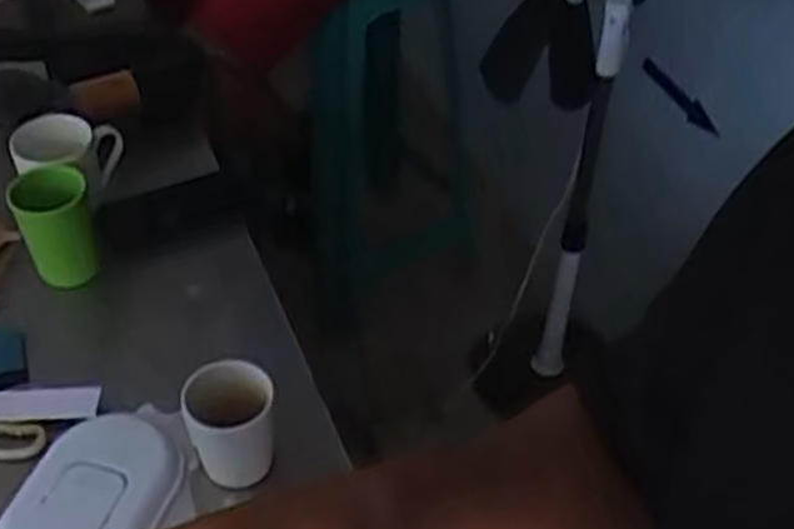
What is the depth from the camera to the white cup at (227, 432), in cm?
81.7
